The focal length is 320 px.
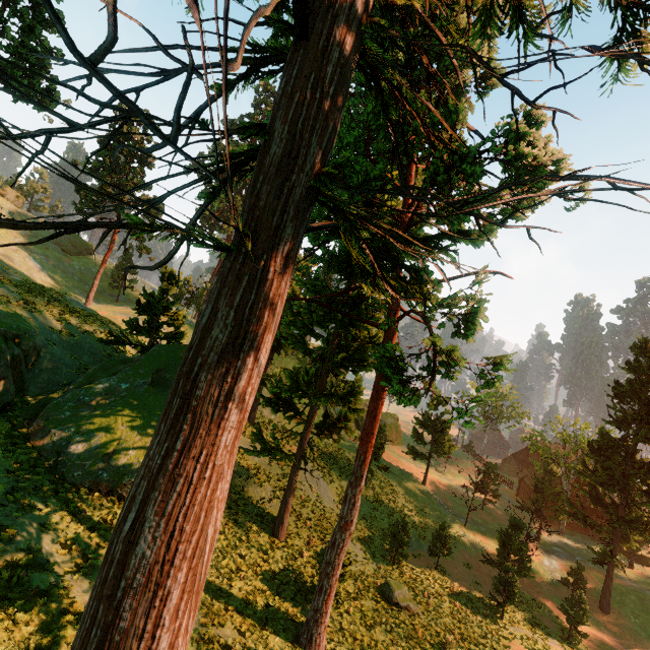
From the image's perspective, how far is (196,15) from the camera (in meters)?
2.20

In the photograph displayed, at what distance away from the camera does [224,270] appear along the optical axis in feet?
18.6

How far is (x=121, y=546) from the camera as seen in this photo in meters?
4.88

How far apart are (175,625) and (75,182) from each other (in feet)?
21.1

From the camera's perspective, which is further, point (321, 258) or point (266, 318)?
point (321, 258)

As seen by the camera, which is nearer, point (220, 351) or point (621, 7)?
point (220, 351)

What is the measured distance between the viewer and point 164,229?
5039mm

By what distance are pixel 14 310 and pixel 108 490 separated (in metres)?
13.2

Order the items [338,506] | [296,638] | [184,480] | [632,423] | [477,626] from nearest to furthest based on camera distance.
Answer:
[184,480] → [296,638] → [477,626] → [338,506] → [632,423]

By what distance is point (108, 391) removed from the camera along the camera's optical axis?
17.0 metres

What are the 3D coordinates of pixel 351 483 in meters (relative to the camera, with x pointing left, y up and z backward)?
(-1.07, -6.32, -12.91)

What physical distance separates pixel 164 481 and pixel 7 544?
9.23m

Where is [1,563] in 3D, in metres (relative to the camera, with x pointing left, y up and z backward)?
(9.05, -6.66, -9.09)

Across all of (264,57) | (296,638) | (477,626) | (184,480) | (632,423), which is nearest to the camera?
(184,480)

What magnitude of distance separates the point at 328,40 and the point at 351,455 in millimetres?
37516

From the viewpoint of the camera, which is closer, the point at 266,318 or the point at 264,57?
the point at 266,318

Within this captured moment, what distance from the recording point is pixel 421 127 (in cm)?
810

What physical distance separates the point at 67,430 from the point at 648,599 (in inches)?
1978

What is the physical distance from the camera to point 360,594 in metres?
17.4

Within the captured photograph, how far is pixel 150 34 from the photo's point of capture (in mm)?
2258

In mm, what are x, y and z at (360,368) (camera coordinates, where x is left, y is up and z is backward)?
(-1904, -2345, -17656)

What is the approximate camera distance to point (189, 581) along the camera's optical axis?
5.08 metres

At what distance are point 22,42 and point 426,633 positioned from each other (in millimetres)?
44534
